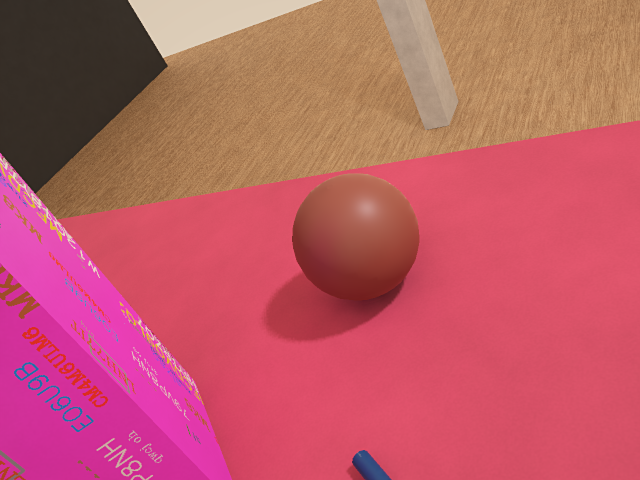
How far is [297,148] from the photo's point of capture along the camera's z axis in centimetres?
272.6

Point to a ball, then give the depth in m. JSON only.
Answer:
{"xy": [355, 236], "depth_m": 0.176}

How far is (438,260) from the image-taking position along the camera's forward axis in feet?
0.67

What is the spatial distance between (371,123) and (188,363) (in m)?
2.46

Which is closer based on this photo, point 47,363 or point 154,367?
point 47,363

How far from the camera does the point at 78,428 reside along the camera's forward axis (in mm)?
125

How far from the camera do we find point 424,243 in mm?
215

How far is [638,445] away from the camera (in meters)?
0.13

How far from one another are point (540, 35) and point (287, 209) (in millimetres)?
2623

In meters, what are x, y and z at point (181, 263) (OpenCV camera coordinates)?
(-0.067, 0.011, 0.283)

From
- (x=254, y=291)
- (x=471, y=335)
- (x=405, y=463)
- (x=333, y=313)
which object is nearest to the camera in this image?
(x=405, y=463)

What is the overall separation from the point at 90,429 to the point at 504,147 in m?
0.19

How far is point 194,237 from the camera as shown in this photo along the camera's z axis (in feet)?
0.98

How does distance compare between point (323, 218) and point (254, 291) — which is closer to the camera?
point (323, 218)

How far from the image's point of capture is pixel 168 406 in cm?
15.3

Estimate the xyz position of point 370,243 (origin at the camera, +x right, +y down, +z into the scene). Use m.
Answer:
(0.015, 0.001, 0.177)

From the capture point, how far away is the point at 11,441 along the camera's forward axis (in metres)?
0.12
